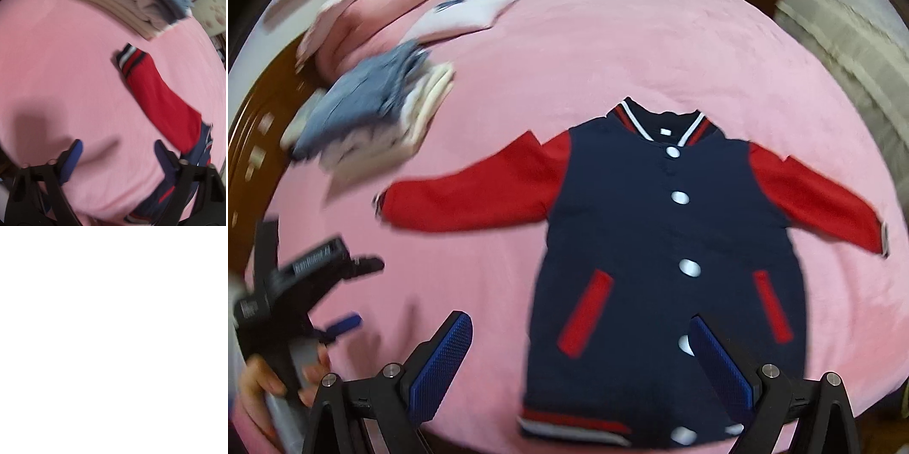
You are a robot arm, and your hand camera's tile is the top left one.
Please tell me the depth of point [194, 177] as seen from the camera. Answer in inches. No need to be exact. 2 in.
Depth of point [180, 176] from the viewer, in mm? 60 mm.
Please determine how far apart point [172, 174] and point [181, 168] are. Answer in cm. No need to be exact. 1 cm.
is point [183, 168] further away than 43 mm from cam Yes.
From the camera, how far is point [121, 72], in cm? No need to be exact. 20 cm.
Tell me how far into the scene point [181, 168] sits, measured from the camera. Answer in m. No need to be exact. 0.07 m.
